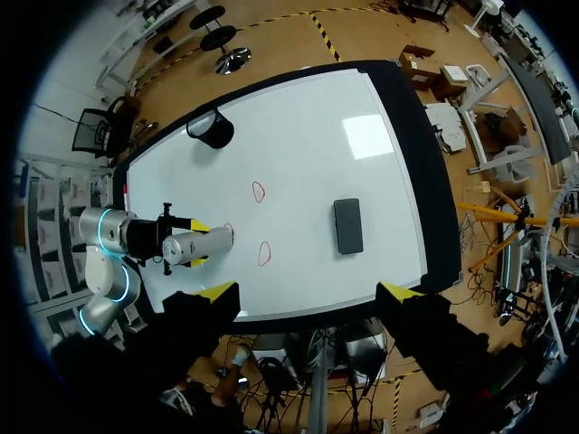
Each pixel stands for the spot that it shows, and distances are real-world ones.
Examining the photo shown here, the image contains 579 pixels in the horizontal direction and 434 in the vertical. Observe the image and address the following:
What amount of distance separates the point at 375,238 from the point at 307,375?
1.157 metres

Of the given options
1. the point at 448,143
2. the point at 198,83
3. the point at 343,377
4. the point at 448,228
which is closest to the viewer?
the point at 448,228

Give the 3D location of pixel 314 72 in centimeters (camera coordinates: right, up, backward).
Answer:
(3.3, 39.5, -40.9)

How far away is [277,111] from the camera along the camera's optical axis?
1.380ft

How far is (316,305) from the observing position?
41.9 centimetres

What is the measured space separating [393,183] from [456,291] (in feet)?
4.657

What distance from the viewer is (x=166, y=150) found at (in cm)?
46.4

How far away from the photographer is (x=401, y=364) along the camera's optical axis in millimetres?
1122

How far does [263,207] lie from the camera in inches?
16.82

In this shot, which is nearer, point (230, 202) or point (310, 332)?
point (230, 202)

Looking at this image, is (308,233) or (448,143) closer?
(308,233)

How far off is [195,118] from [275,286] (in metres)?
0.446

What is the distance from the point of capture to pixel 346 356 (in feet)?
2.803

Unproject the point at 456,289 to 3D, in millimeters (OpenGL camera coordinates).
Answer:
(1243, -582, -1078)

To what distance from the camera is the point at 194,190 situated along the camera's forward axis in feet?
1.475

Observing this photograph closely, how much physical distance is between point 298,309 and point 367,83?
60.6 cm

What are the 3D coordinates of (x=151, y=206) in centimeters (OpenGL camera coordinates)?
(-48.7, 3.6, -47.4)

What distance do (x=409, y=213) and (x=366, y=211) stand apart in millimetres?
105

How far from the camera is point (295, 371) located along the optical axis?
908 mm

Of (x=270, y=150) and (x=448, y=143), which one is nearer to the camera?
(x=270, y=150)

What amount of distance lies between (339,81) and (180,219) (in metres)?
0.499

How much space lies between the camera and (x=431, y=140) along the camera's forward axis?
14.85 inches

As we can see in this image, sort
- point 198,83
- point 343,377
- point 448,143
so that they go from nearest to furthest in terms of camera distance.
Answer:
1. point 448,143
2. point 343,377
3. point 198,83
